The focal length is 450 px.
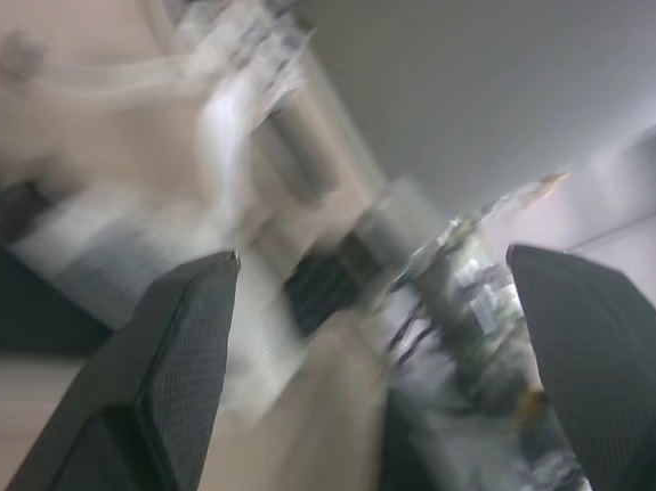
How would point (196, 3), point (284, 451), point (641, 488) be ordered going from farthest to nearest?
1. point (196, 3)
2. point (284, 451)
3. point (641, 488)

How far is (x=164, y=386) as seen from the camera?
0.063 metres

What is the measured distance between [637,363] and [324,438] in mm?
269

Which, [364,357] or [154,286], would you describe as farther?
[364,357]

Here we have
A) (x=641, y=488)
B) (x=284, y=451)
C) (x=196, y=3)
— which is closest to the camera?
(x=641, y=488)

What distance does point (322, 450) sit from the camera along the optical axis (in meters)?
0.291

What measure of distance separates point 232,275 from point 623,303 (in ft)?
0.244

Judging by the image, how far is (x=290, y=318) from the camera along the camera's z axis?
0.270 m

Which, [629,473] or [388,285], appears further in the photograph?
[388,285]

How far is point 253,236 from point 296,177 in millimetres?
126

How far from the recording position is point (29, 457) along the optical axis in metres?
0.057

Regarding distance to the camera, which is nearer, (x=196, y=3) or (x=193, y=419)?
(x=193, y=419)

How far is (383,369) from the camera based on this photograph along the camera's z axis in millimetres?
444

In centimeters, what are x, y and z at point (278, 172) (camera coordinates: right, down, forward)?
(-4.7, -6.9, 42.7)

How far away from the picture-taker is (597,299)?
0.227ft

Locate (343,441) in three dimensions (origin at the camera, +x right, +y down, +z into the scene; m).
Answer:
(0.011, 0.139, 0.317)

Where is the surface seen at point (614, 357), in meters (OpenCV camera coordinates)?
(0.042, 0.016, 0.064)

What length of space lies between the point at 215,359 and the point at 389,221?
0.171m

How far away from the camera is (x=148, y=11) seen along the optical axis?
0.364m

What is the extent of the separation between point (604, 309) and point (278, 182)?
14.72 inches

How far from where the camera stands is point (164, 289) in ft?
0.248

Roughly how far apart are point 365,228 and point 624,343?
19.1 centimetres

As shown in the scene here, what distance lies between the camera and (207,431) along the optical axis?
0.080 m
